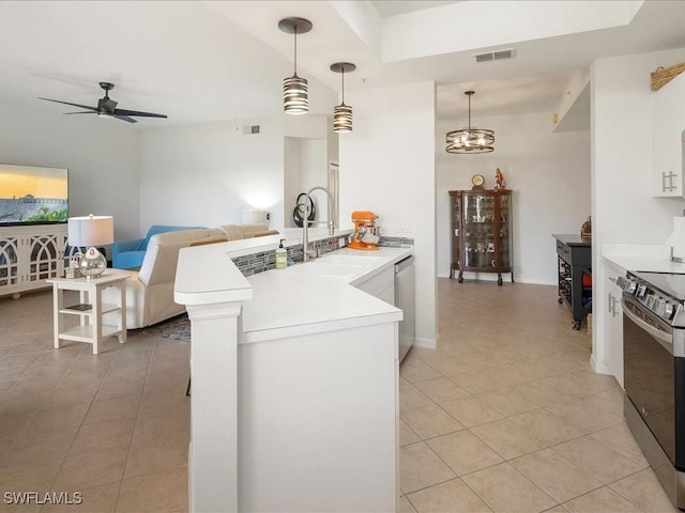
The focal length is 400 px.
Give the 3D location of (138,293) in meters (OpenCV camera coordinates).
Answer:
(-2.02, 0.37, 3.99)

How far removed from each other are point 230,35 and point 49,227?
14.6ft

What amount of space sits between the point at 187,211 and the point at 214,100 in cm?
259

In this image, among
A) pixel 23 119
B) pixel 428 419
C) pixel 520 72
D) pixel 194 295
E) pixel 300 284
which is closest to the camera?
pixel 194 295

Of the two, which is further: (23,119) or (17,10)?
(23,119)

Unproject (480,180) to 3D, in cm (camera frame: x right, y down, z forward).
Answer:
(232, -129, 679)

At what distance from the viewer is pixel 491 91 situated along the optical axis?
5.30 m

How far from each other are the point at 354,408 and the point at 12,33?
16.5ft

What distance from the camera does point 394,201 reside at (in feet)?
12.2

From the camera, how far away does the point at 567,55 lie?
2963 millimetres

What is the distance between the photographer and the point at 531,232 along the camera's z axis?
6.66 metres

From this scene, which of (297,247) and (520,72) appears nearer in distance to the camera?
(297,247)

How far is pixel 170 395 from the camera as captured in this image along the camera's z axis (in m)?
2.71

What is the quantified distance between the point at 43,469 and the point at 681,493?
111 inches

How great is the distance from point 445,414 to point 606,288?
160cm

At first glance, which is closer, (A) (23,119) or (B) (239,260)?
(B) (239,260)

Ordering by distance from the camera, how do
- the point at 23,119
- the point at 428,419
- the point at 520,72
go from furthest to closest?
the point at 23,119
the point at 520,72
the point at 428,419

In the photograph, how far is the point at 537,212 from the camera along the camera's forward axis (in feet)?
21.7

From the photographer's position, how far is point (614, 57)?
2961mm

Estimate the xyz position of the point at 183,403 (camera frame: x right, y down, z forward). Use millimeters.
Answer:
(-1029, 953, 2607)

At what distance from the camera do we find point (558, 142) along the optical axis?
6.40m

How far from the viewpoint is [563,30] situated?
103 inches

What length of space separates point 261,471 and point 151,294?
3264 millimetres
